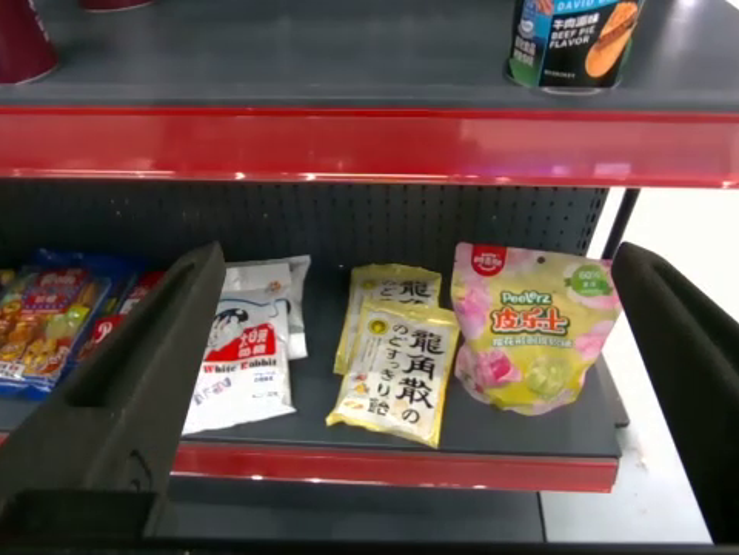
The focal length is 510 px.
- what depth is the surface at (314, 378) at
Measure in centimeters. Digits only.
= 64.3
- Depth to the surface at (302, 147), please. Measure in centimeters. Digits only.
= 28.1
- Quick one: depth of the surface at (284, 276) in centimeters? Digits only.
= 69.6
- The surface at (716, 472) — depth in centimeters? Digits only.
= 8.6
